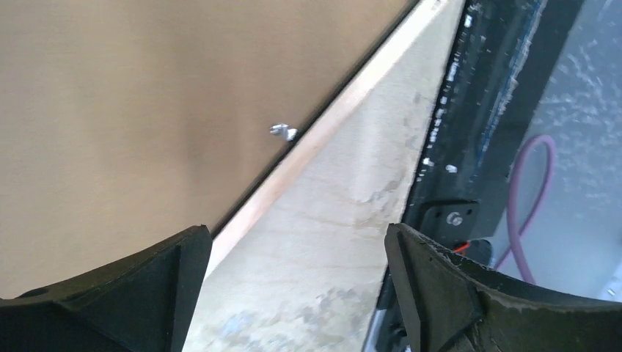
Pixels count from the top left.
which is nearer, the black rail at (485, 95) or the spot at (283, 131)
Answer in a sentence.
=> When the black rail at (485, 95) and the spot at (283, 131) are compared by distance to the camera, the closer is the spot at (283, 131).
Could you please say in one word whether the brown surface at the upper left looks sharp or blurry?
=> Blurry
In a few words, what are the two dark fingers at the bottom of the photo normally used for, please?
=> Gripping objects
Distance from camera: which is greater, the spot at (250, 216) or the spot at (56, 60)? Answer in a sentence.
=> Between the spot at (250, 216) and the spot at (56, 60), the more distant from the lens is the spot at (250, 216).
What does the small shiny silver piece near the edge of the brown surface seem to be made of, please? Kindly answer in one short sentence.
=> It seems to be made of metal.
